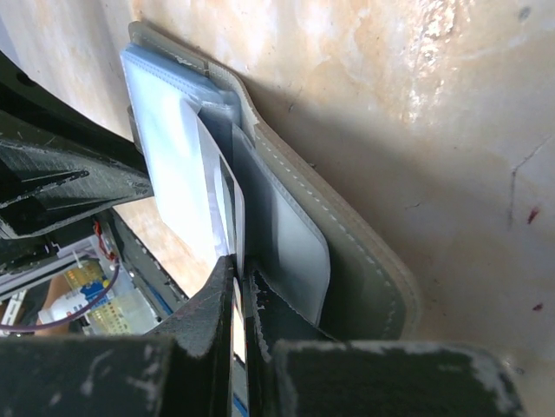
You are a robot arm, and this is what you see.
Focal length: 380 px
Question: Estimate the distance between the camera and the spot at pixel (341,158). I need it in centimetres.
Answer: 9.6 cm

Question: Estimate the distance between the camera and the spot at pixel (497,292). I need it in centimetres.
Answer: 7.7 cm

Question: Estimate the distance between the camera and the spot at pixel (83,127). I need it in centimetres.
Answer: 18.5 cm

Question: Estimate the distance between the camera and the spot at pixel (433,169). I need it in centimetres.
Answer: 7.7 cm

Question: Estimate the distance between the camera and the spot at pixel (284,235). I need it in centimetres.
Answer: 11.2 cm

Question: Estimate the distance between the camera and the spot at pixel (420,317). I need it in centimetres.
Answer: 9.3 cm

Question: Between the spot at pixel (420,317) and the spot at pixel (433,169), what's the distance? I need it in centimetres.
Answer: 3.7 cm

